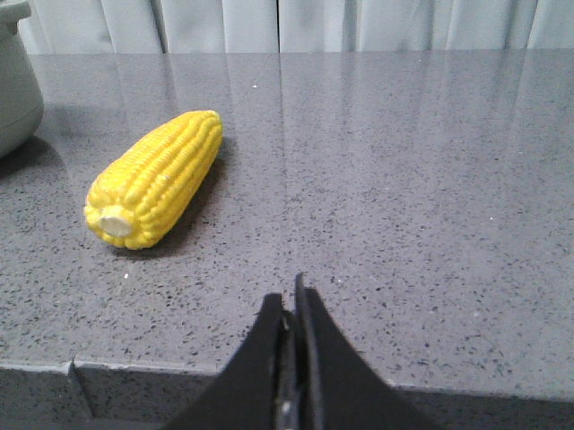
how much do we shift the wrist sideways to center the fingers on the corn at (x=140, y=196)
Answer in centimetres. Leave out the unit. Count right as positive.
-8.2
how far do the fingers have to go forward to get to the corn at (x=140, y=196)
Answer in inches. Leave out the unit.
5.0
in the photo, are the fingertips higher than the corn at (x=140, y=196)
no
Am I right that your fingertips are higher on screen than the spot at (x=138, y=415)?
yes
